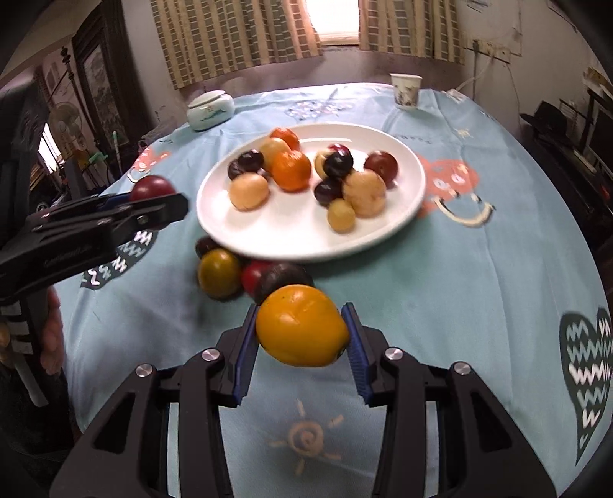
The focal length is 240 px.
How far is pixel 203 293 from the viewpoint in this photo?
0.20 m

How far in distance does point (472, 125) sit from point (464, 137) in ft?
0.28

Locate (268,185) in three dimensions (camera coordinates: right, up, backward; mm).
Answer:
(-40, 73, -257)

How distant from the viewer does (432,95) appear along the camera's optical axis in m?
0.46

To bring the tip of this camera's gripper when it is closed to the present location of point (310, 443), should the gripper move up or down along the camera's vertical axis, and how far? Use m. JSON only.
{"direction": "down", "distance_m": 0.086}

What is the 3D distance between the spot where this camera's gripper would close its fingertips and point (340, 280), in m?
0.07

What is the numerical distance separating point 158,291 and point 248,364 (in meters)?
0.18

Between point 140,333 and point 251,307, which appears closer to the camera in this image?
point 251,307

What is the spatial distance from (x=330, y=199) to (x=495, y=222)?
186 mm

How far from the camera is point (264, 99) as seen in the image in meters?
0.61

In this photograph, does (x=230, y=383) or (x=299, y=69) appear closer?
(x=230, y=383)

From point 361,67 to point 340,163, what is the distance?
1054 millimetres

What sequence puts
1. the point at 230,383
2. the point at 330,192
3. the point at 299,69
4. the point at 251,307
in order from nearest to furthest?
the point at 230,383, the point at 251,307, the point at 330,192, the point at 299,69

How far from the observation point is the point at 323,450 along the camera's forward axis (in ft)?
0.35

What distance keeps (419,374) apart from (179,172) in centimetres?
45.6

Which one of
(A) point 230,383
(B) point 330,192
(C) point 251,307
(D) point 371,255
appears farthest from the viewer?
(B) point 330,192

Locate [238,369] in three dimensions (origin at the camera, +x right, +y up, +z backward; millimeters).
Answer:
(-23, -42, -73)

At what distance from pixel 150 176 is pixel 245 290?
0.12 m

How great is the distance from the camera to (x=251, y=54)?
0.81m

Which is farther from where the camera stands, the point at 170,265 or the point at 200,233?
the point at 200,233

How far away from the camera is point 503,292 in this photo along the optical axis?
0.14m

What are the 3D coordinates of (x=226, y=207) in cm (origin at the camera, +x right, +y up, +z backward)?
(-9.1, 5.1, -26.4)

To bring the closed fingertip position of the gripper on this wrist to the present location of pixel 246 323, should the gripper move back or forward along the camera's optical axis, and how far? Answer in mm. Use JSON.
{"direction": "back", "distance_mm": 29}

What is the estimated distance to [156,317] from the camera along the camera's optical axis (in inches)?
7.43

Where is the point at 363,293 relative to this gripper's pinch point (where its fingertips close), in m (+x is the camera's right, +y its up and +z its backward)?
(0.045, 0.003, -0.049)

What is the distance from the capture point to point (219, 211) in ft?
0.84

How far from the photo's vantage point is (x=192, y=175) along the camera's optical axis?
1.176 feet
